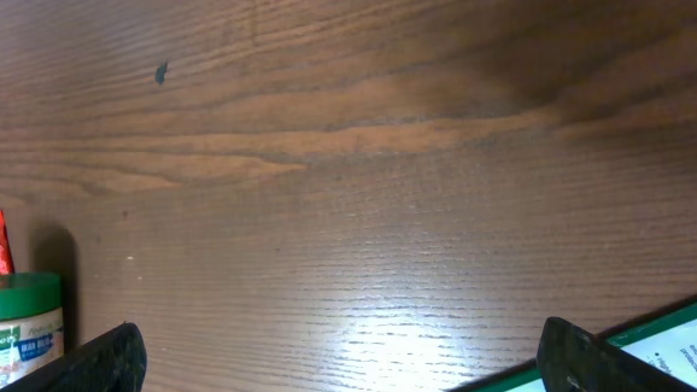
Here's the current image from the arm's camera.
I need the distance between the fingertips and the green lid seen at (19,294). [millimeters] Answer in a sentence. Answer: It's 313 mm.
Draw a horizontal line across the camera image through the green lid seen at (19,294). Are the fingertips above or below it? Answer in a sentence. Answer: In the camera image, the fingertips are below the green lid seen at (19,294).
